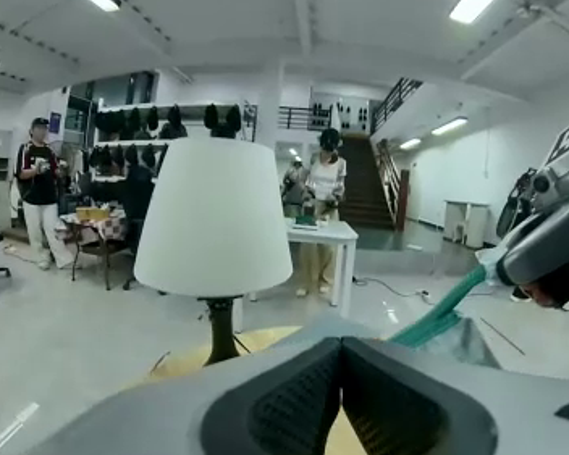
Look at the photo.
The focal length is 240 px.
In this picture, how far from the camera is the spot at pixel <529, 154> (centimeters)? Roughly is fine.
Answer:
~226 centimeters
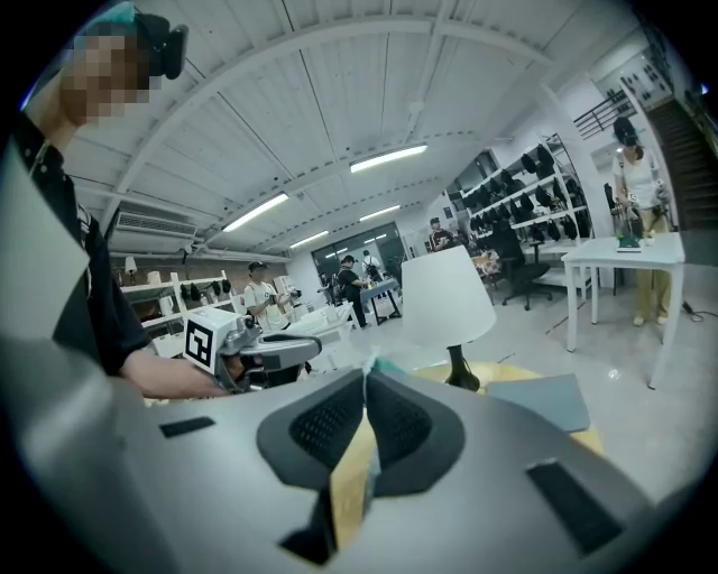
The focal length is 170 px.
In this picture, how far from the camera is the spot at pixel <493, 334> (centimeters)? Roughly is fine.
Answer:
~157 centimeters
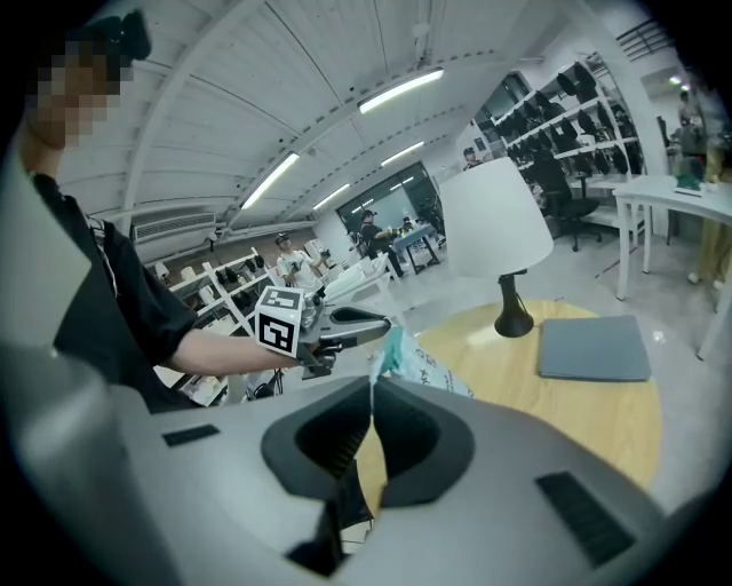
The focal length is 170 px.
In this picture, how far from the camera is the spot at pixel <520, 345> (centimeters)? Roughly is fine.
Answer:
~30 centimeters
